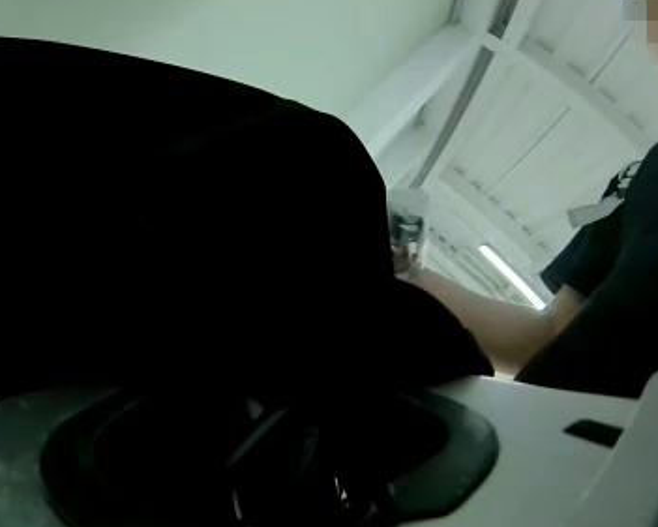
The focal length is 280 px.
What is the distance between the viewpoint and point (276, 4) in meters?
0.453

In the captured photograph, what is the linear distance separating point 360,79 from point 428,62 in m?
0.484

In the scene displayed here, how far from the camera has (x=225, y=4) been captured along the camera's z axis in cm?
36.8

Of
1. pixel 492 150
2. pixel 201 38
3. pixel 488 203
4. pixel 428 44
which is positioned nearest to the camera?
pixel 201 38

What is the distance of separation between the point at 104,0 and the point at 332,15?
611 mm

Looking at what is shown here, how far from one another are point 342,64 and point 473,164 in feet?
7.164

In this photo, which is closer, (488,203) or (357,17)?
(357,17)

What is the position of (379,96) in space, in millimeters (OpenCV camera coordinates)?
(258, -740, 1165)

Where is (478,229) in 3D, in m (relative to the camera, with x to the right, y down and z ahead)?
(1.701, -0.335, 3.146)

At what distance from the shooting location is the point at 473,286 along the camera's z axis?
4.076m

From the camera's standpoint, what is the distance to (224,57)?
1.532 ft

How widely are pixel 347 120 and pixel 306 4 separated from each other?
64.3 centimetres

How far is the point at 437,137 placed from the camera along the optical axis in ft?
7.840

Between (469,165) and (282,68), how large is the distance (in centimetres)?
251.1

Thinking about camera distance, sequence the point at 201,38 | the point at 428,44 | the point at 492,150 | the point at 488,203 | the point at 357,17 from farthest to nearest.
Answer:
the point at 488,203 → the point at 492,150 → the point at 428,44 → the point at 357,17 → the point at 201,38

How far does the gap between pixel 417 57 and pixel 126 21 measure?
136.5 centimetres

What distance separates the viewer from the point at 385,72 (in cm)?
112.2

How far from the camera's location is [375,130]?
115.4cm

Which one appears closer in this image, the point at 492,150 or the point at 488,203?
the point at 492,150

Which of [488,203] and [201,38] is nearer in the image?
[201,38]

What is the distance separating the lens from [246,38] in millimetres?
471

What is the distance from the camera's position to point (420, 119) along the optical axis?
2.191m

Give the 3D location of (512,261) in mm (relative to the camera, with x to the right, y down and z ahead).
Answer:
(2112, 34, 3148)
